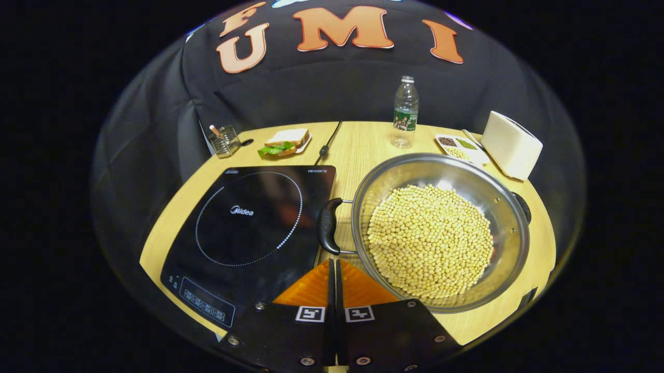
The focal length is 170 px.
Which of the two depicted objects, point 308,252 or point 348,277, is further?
point 308,252

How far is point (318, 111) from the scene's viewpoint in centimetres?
60.4

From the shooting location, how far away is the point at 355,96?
1.736 ft

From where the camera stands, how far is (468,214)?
0.209 meters

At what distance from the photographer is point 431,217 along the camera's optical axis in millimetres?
218

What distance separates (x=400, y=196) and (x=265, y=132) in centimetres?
57.0

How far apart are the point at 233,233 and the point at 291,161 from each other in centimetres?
24.8

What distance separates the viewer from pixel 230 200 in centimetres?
24.4

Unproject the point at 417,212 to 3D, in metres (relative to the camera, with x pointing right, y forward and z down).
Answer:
(0.127, 0.228, 0.038)

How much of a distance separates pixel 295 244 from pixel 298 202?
0.233 ft

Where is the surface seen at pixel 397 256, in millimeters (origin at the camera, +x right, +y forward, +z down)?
(81, 183, 94)

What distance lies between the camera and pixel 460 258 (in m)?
0.160

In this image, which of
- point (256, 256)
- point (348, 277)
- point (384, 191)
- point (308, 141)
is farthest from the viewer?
point (308, 141)

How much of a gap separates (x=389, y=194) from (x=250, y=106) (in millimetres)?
754

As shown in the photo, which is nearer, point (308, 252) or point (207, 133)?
point (308, 252)

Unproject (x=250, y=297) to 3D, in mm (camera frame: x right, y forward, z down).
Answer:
(-88, 127, 131)

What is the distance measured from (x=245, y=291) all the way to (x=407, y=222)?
232 mm

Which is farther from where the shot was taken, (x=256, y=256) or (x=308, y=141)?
(x=308, y=141)

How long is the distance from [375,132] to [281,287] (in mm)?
488

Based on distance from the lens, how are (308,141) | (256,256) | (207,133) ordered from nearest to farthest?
(256,256)
(308,141)
(207,133)

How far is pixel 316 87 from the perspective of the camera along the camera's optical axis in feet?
1.727

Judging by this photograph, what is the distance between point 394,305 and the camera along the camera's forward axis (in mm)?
62

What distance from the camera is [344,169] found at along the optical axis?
1.141 feet
